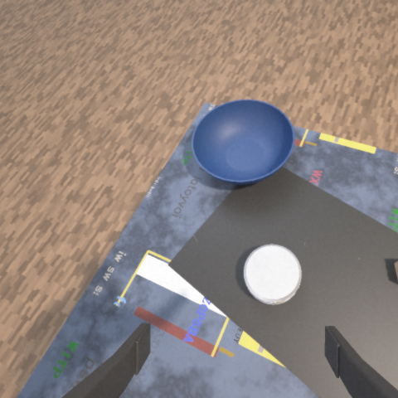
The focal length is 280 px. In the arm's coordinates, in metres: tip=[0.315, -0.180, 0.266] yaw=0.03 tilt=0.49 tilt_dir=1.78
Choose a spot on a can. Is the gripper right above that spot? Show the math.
Can: pixel (272, 273)
Spot straight below the gripper: (257, 339)
Gap right in the image: about 0.025 m
Gap up in the image: about 0.086 m
Image right, in the arm's axes = (cos(yaw), sin(yaw)) = (cos(0.03), sin(0.03)) = (1.000, 0.030)
Image up, in the arm's axes = (-sin(yaw), cos(yaw)) = (-0.030, 1.000)
Move = gap right * image right + gap up * image up = 0.025 * (1.000, 0.030) + 0.086 * (-0.030, 1.000) = (0.022, 0.087) m
Target = tip + move = (0.315, -0.180) + (0.022, 0.087) = (0.337, -0.093) m
Distance to move = sqrt(0.022^2 + 0.087^2) = 0.090 m
Lined up (within 0.02 m)? 0.090 >= 0.02, so no
